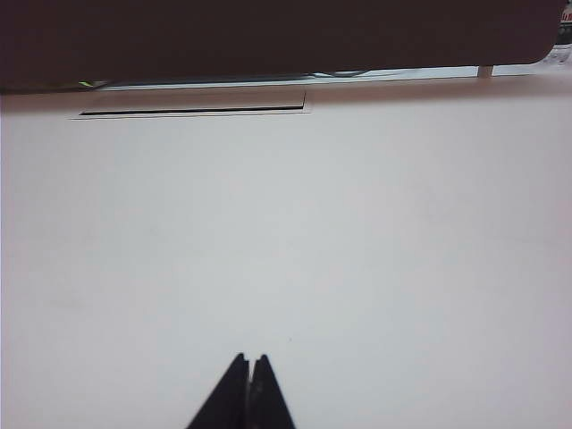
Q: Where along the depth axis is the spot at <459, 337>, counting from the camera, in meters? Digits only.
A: 0.261
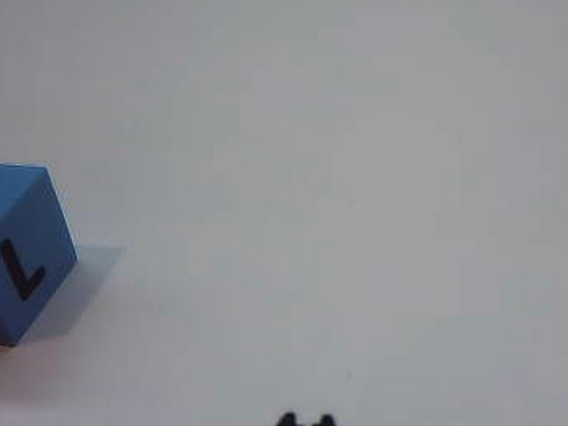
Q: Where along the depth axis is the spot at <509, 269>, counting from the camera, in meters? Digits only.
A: 0.302
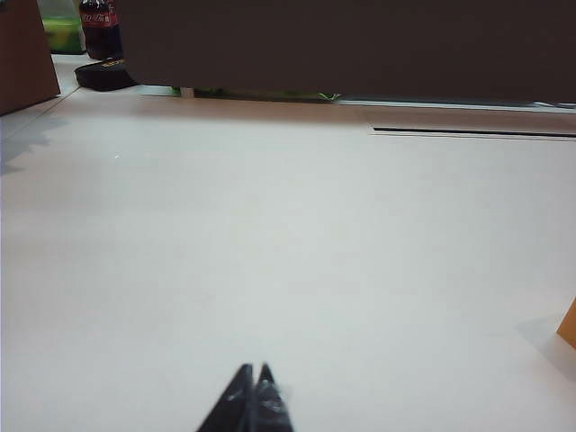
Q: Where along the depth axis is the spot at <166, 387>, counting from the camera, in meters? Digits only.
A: 0.251
